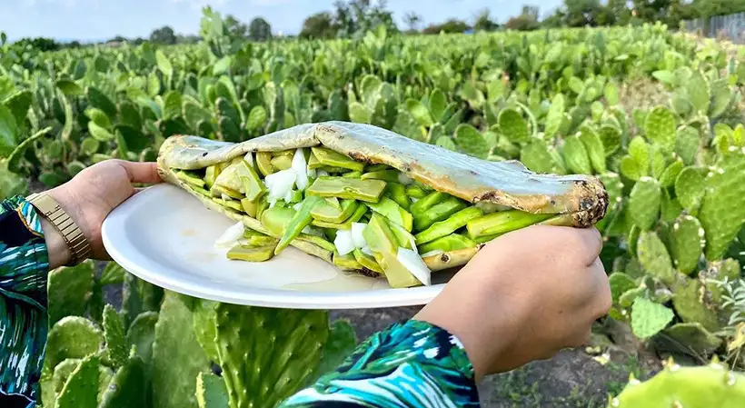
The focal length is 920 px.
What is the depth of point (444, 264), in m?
0.553
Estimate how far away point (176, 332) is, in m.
0.717
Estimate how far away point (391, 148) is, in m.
0.557
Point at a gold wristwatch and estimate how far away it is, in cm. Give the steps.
Position in the image: (63, 226)
Edge pixels: (37, 194), (87, 258)
Size in the image = sqrt((87 - 37)**2 + (258 - 194)**2) = 81 px
Real size ~ 5.7 cm
Distance from the camera = focal length * real size / size in the image = 920 * 5.7 / 81 = 64.7 cm
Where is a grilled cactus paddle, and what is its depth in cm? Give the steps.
Position in the image: (369, 187)
Edge pixels: (162, 176), (601, 216)
Size in the image = sqrt((601 - 162)**2 + (216 - 176)**2) = 441 px
Real size ~ 27.9 cm
Distance from the camera = focal length * real size / size in the image = 920 * 27.9 / 441 = 58.2 cm
